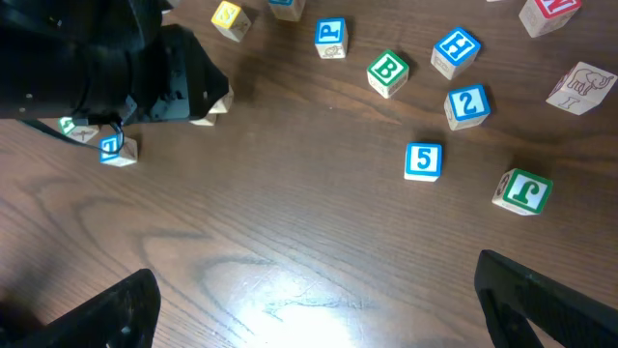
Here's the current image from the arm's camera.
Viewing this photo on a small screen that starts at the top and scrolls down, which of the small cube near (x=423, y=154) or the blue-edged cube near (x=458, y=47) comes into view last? The small cube.
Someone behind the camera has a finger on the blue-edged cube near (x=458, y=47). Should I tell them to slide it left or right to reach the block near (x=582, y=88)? Right.
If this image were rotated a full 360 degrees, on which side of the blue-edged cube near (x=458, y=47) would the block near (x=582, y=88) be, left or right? Right.
